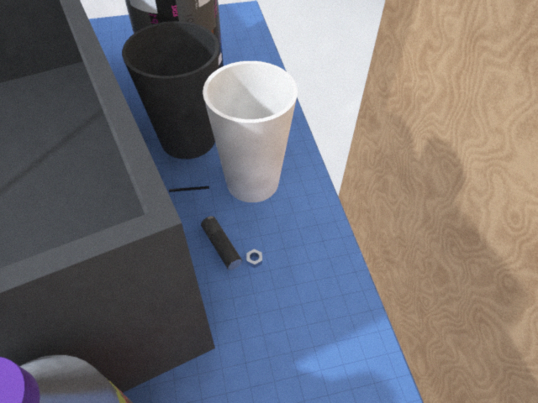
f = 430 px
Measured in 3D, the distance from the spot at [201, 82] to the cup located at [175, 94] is 0.024 metres.
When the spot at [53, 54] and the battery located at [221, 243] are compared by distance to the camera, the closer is the battery located at [221, 243].
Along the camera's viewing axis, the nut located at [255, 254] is 0.367 metres out.
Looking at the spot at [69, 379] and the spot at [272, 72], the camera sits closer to the spot at [69, 379].
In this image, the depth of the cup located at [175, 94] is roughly 0.356 metres.
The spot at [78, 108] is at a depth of 0.472 metres.
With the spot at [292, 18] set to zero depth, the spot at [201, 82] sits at -1.654 metres.
